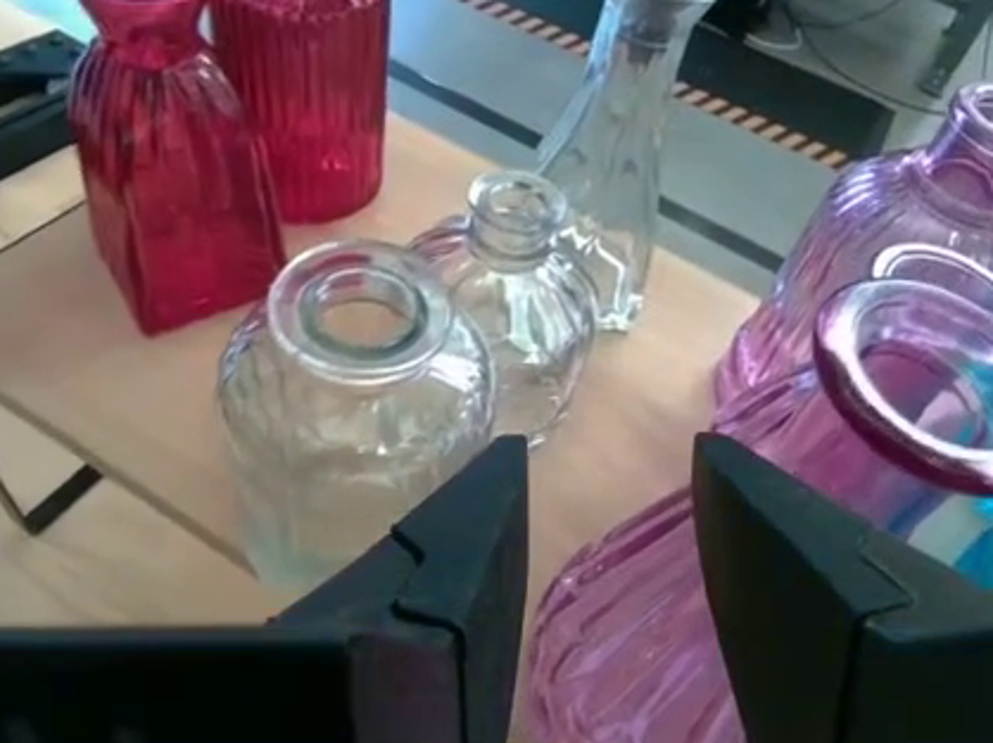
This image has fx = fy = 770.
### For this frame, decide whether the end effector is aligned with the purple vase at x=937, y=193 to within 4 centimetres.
no

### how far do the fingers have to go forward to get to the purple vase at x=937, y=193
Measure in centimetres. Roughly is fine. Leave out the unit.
10

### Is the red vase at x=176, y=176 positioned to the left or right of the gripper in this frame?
left

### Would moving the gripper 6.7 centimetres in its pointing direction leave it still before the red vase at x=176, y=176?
yes

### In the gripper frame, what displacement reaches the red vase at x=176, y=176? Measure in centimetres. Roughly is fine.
left: 12, up: 2, forward: 13

